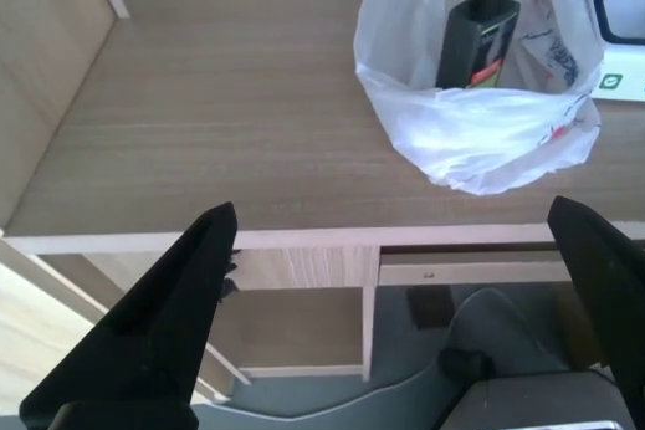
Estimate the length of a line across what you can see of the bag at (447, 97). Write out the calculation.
Physical size ≈ 16.6 cm
Edges: (369, 97), (589, 97)
Size in the image = 589 − 369 = 220 px
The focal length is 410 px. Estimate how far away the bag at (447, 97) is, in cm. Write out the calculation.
Distance = focal length × physical size ÷ size in the image = 410 × 16.6 ÷ 220 = 30.9 cm
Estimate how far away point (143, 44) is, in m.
0.456
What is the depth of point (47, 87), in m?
0.372
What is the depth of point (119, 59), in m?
0.442
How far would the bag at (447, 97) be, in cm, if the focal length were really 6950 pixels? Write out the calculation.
Distance = focal length × physical size ÷ size in the image = 6950 × 16.6 ÷ 220 = 524.4 cm
